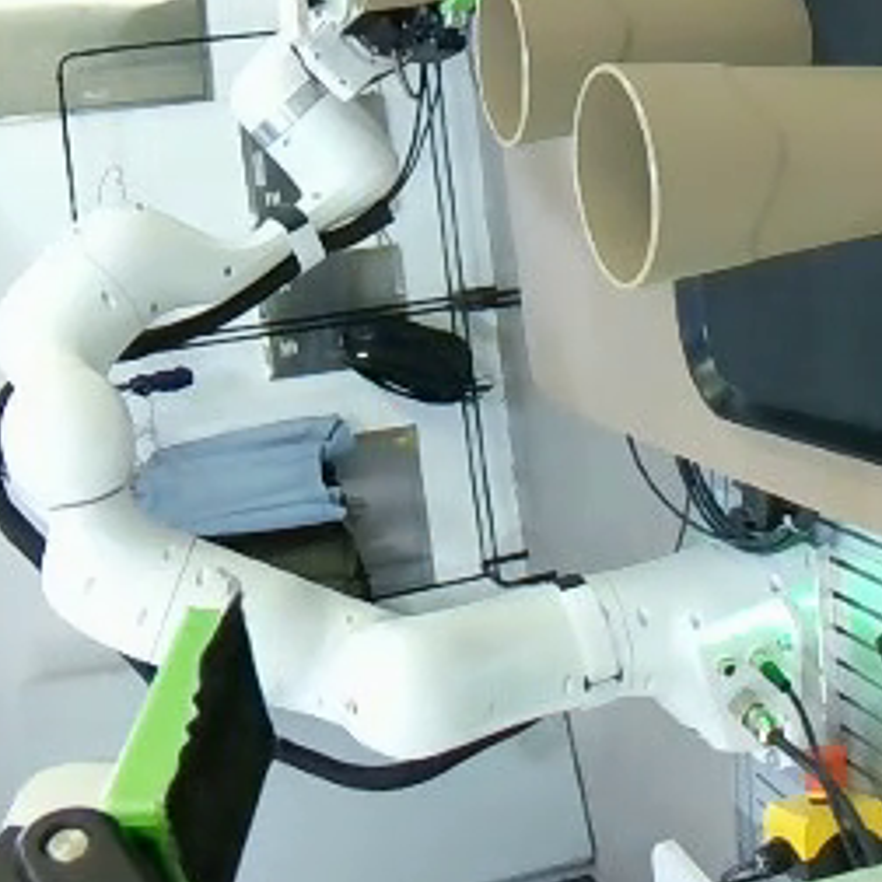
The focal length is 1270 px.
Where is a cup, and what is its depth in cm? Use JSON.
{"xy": [547, 29], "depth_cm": 57.0}
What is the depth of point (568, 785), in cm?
459.1
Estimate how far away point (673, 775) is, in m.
3.56
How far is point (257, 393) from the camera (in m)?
4.22
